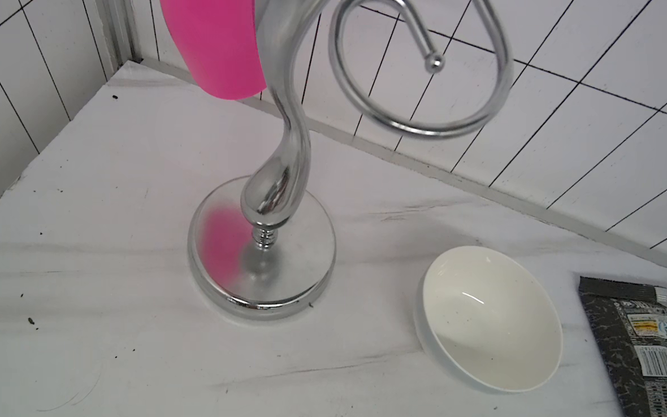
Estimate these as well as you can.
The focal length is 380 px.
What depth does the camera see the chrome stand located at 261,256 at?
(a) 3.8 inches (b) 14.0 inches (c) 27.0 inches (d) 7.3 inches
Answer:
b
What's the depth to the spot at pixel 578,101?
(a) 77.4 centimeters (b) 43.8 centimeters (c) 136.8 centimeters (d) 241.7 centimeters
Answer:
b
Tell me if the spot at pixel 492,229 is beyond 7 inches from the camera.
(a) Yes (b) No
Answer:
a
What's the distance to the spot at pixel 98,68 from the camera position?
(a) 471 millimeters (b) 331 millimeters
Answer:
a
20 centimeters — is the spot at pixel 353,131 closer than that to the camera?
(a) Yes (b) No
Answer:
b
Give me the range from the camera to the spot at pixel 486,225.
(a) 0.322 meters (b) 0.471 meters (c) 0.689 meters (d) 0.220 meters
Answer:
b
